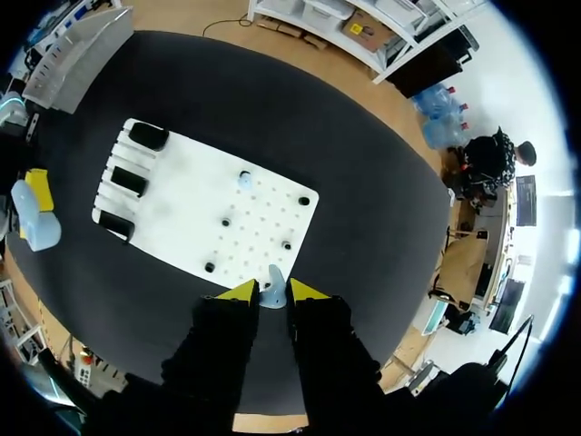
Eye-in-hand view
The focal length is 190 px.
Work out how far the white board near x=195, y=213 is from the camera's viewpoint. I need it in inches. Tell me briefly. 8.6 in or so.
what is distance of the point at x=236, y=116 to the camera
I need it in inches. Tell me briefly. I'd estimate 9.2 in.
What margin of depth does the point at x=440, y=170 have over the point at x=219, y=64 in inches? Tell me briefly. Around 45.0 in, I think.
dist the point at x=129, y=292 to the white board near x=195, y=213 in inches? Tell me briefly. approx 6.6 in
